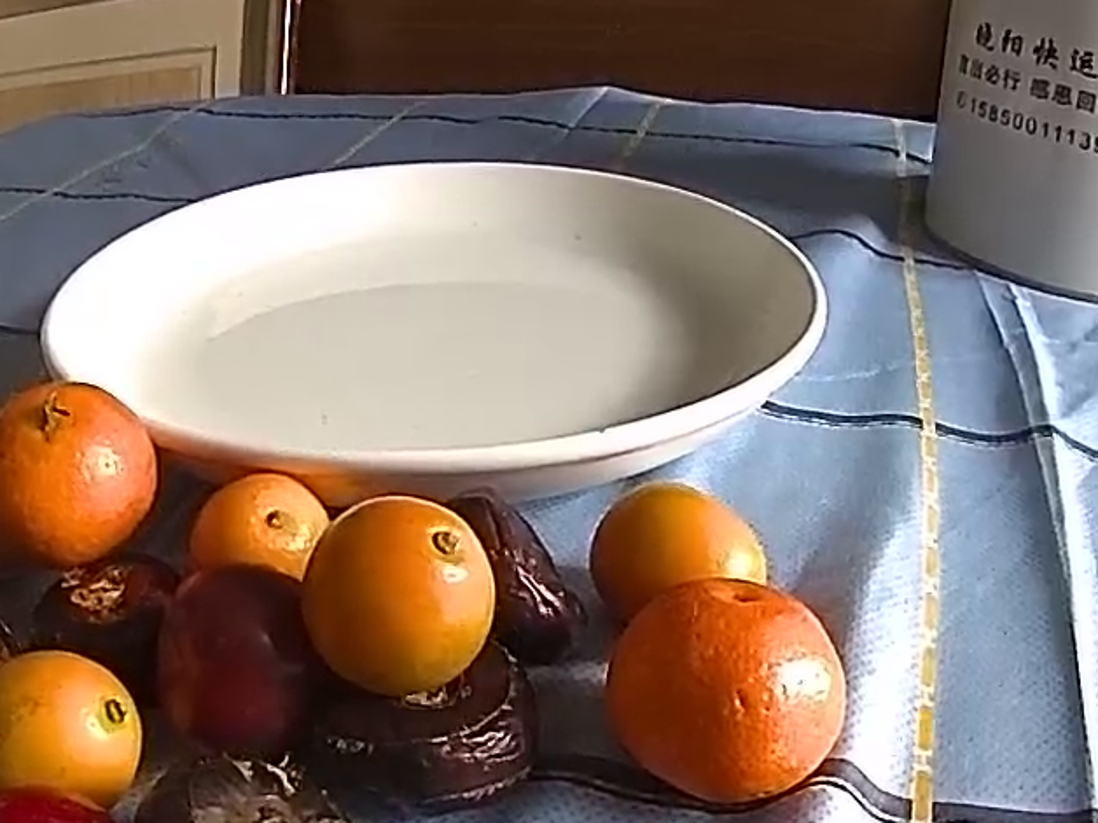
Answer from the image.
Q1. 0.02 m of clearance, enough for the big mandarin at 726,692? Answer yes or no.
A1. No.

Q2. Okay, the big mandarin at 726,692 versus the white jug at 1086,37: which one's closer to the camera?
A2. That's the big mandarin.

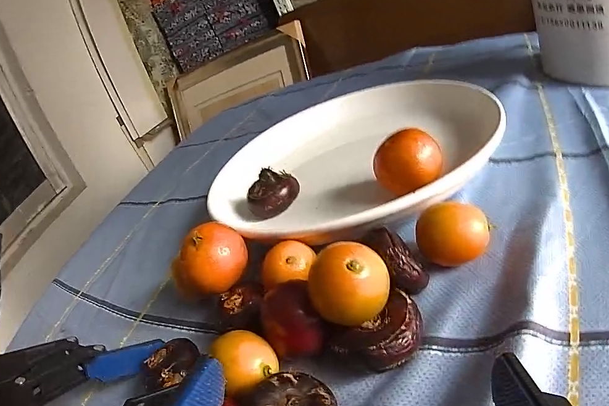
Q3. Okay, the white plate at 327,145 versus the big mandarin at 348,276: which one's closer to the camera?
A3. That's the big mandarin.

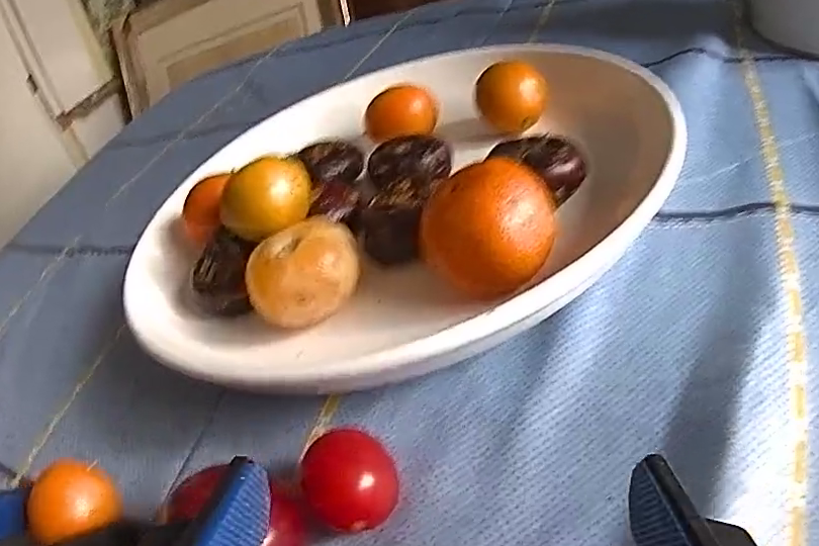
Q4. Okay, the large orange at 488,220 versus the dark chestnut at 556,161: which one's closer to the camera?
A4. That's the large orange.

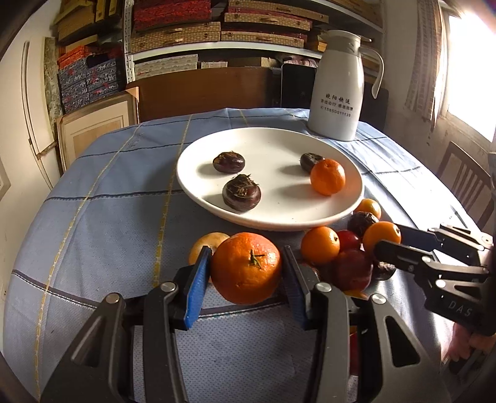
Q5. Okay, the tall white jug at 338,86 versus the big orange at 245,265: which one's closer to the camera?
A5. That's the big orange.

